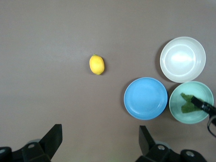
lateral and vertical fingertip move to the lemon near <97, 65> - 4.0 cm to the left, 10.1 cm up
